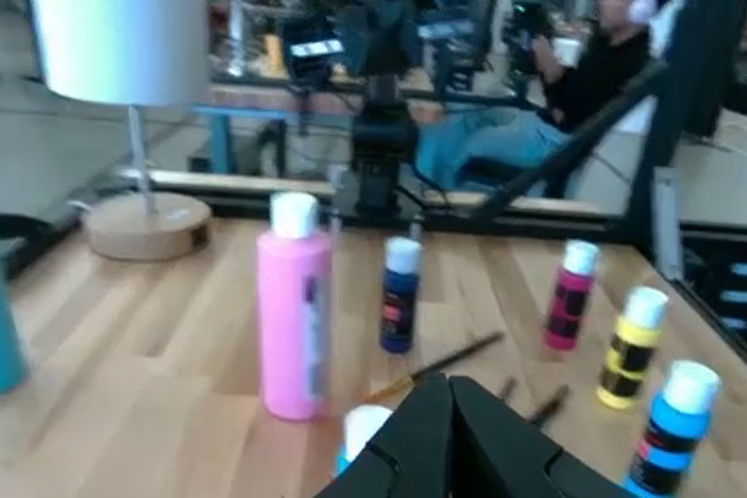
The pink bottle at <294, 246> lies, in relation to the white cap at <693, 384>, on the left side of it in the image.
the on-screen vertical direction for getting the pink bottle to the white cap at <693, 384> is down
